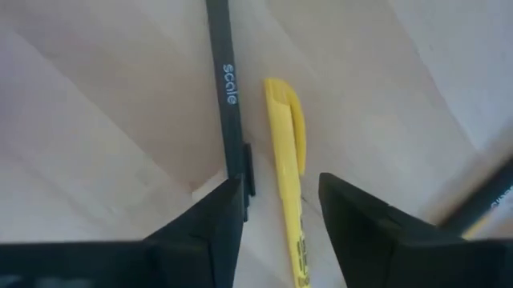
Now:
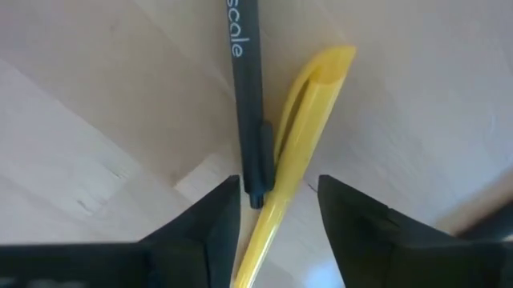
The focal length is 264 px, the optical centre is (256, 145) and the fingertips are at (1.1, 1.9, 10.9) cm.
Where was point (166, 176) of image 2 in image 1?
[187, 184]
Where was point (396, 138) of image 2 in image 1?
[361, 154]
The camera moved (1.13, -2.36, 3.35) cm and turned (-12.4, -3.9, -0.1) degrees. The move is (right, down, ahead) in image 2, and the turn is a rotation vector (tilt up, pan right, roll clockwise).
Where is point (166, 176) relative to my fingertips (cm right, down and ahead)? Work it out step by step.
In image 1: (187, 184)
Lens distortion: small
Without the rotation = (187, 184) rotated by (12.4, 3.9, 0.1) degrees = (206, 126)
Shift in y = 126 − 176 = -50 px
Pixels from centre = 126 − 145 = -19 px
Depth = (focal length × move down − pixels from centre × move ahead) ÷ shift = (264 × (-2.36) − (-19) × 3.35) ÷ (-50) = (-623.04 − (-63.65)) ÷ (-50) = -559.39 ÷ (-50) = 11.2 cm
Right of the camera = (x − centre x) × depth ÷ focal length = (166 − 256) × 11.2 ÷ 264 = -3.8 cm
Down from the camera = (y − centre y) × depth ÷ focal length = (176 − 145) × 11.2 ÷ 264 = 1.3 cm
Offset = (right, down, depth) − fingertips = (-3.8, 1.3, 11.2) − (1.1, 1.9, 10.9) = (-4.9, -0.6, 0.3) cm
Between the fingers? maybe
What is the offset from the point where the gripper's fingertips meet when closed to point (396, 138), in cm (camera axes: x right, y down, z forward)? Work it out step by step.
In image 1: (361, 154)
Lens distortion: small
Without the rotation = (361, 154) rotated by (12.4, 3.9, 0.1) degrees = (384, 96)
Shift in y = 96 − 138 = -42 px
Pixels from centre = 96 − 145 = -49 px
Depth = (focal length × move down − pixels from centre × move ahead) ÷ shift = (264 × (-2.36) − (-49) × 3.35) ÷ (-42) = (-623.04 − (-164.15)) ÷ (-42) = -458.89 ÷ (-42) = 10.9 cm
Right of the camera = (x − centre x) × depth ÷ focal length = (396 − 256) × 10.9 ÷ 264 = 5.8 cm
Down from the camera = (y − centre y) × depth ÷ focal length = (138 − 145) × 10.9 ÷ 264 = -0.3 cm
Offset = (right, down, depth) − fingertips = (5.8, -0.3, 10.9) − (1.1, 1.9, 10.9) = (4.7, -2.2, 0.0) cm
Between the fingers? no
